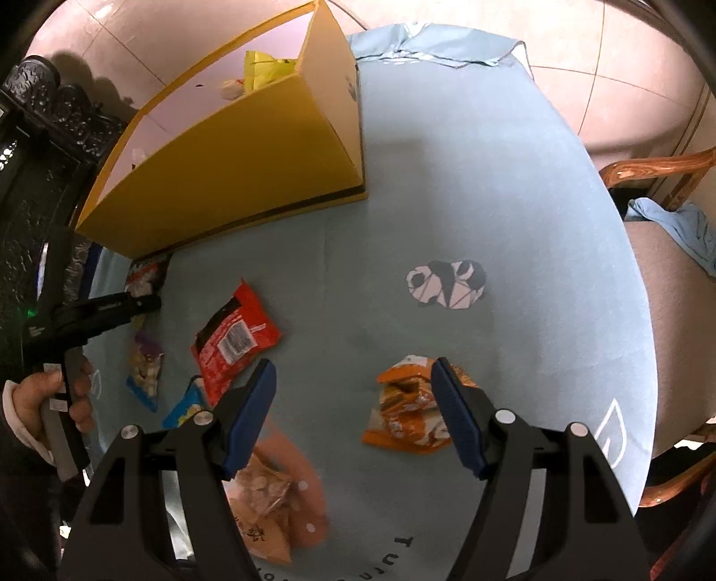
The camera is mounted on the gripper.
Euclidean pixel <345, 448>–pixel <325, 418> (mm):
24
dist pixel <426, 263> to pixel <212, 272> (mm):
193
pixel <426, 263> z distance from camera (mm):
176
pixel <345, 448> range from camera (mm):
156
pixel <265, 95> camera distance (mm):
107
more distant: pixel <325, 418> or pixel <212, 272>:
pixel <212, 272>
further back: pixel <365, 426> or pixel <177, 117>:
pixel <177, 117>
